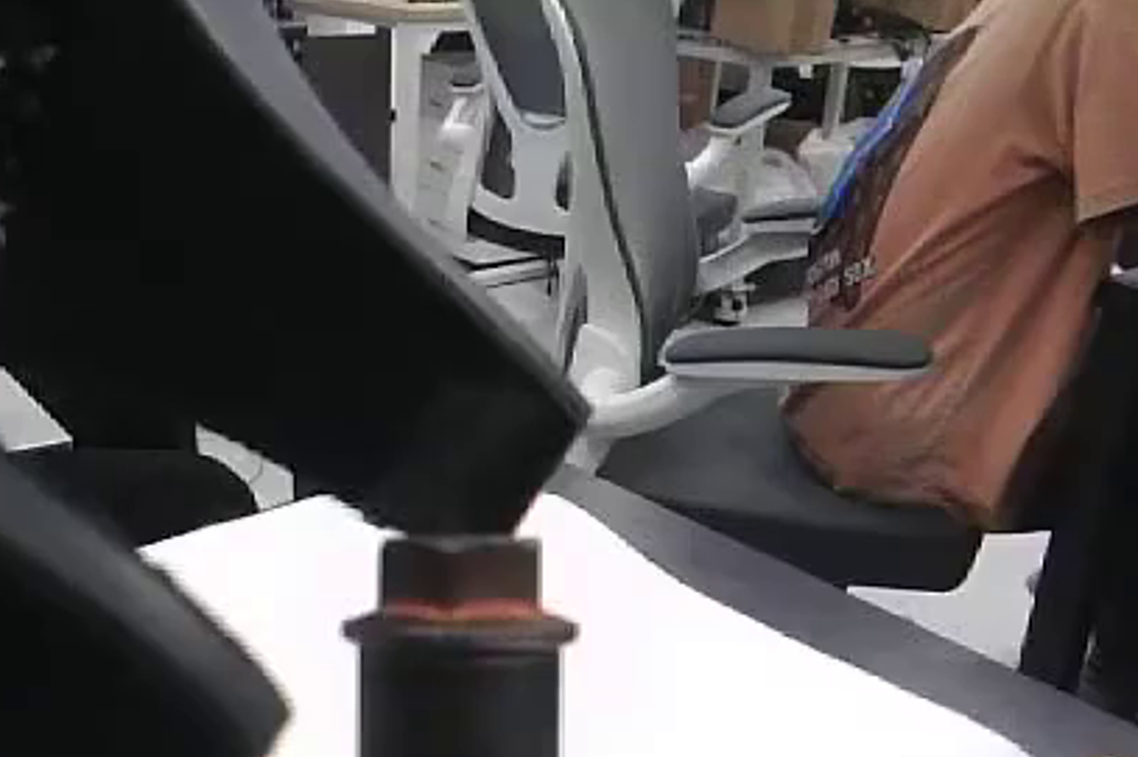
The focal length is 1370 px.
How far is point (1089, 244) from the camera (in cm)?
132.9
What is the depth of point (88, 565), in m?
0.079
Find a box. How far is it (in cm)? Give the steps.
Pixel: (767, 12)
Endpoints: (714, 13), (834, 13)
Span in the image = 834 − 714 = 120 px
True span ≈ 28.0 cm
Distance from the camera = focal length × true span ÷ span in the image = 1370 × 28.0 ÷ 120 = 319.7 cm
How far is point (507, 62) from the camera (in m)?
2.542
